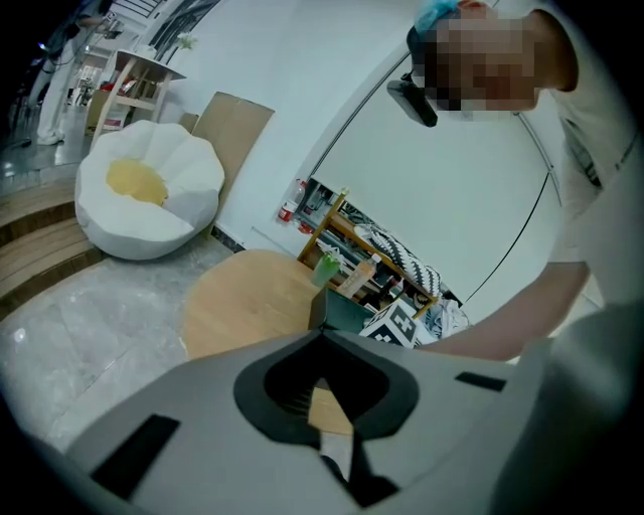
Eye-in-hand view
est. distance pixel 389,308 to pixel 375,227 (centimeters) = 54.6
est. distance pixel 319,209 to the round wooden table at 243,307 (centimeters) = 136.0
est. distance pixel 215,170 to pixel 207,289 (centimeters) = 89.6
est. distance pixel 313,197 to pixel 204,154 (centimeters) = 94.6
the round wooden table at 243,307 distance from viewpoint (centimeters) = 31.9
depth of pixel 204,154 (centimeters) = 72.1
